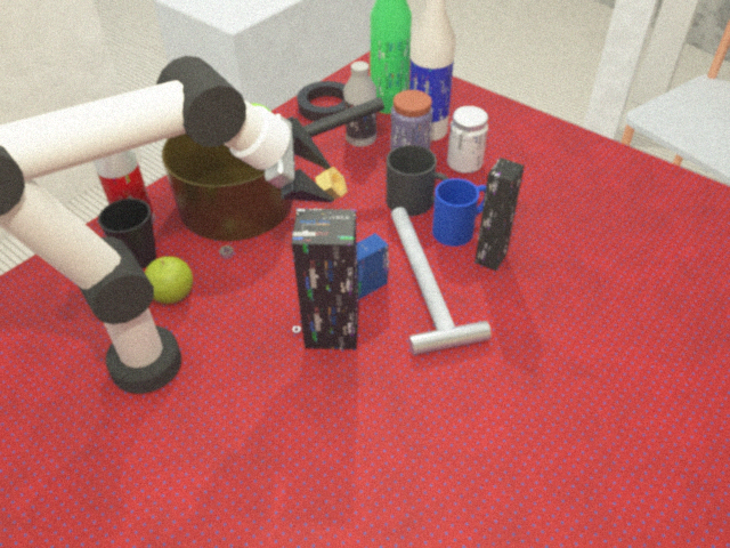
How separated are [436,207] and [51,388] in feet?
1.977

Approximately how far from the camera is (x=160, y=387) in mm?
887

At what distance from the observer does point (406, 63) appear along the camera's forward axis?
1.270 m

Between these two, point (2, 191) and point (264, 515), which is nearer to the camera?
point (2, 191)

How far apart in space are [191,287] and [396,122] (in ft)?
1.414

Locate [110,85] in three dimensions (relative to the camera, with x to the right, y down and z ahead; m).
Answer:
(-0.909, -0.673, 2.406)

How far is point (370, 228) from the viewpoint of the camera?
3.619 ft

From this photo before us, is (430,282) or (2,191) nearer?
(2,191)

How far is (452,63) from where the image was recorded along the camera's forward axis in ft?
3.854

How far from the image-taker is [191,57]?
74.3 centimetres

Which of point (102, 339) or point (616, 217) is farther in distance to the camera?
point (616, 217)

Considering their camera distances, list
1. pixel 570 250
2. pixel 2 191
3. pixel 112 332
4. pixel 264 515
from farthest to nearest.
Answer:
pixel 570 250, pixel 112 332, pixel 264 515, pixel 2 191

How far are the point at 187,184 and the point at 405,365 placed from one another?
1.389ft

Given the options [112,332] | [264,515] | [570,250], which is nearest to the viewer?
[264,515]

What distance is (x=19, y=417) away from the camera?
86.5cm

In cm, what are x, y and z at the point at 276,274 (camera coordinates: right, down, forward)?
(-13.6, 0.1, 103.4)

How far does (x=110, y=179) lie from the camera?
1.019 metres

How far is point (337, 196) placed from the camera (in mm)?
909

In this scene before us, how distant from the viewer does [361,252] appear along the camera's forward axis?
3.108ft

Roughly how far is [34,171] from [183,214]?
1.480 feet

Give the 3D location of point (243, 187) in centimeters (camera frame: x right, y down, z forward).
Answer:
(-18.2, -12.9, 101.3)

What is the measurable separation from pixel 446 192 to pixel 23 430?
68.5cm

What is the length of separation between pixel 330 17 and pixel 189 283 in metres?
1.491
